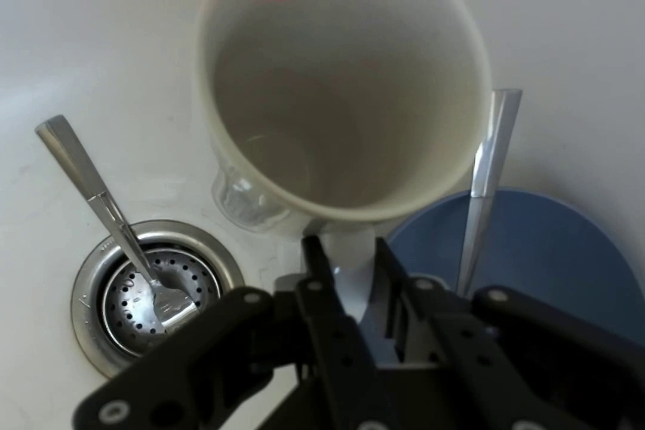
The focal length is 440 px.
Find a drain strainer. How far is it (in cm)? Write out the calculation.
Position in the image: (187, 254)
Edges: (75, 331), (210, 235)
Apparent span = √((210 − 75)² + (331 − 235)²) = 166 px
Physical span ≈ 10.5 cm
Distance from the camera = focal length × physical span ÷ apparent span = 440 × 10.5 ÷ 166 = 27.8 cm
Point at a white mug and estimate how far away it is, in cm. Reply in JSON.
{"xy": [389, 144], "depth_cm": 20.5}
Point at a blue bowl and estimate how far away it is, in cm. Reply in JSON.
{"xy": [550, 255], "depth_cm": 26.4}
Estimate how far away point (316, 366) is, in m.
0.09
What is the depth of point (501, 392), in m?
0.08
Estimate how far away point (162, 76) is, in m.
0.29
